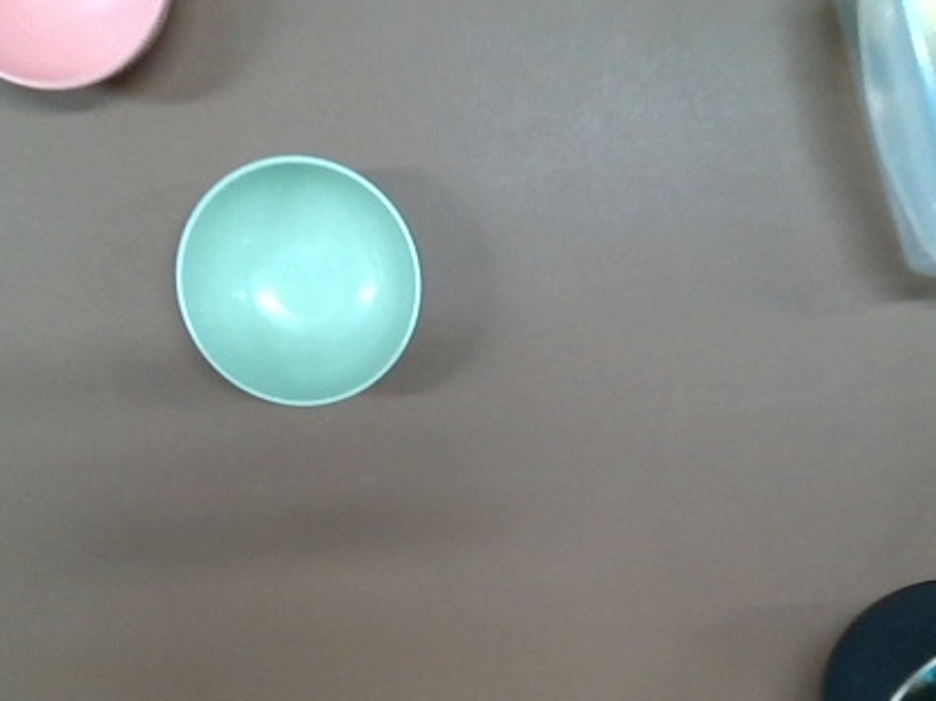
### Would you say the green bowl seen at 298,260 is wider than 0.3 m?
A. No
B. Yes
A

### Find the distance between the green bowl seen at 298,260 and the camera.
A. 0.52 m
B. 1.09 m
A

